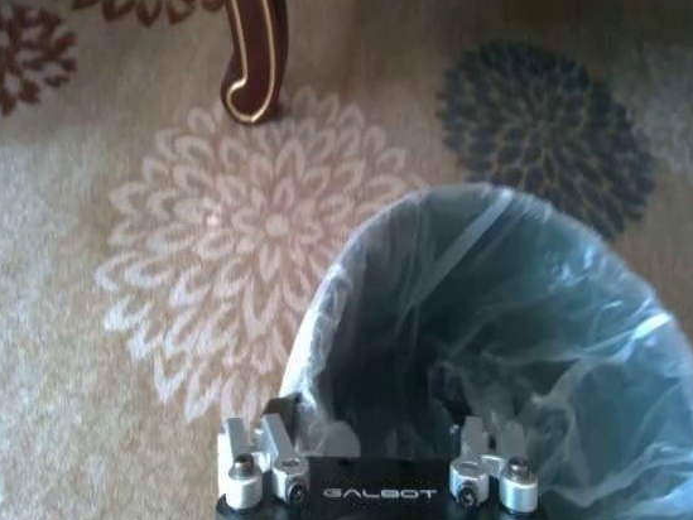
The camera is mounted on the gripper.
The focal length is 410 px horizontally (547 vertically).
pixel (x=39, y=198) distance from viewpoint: 564 millimetres.
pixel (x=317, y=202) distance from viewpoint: 603 millimetres.
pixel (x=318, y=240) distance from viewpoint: 575 millimetres.
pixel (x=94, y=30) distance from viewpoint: 723 millimetres.
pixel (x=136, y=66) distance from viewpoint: 694 millimetres.
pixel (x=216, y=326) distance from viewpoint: 508 millimetres.
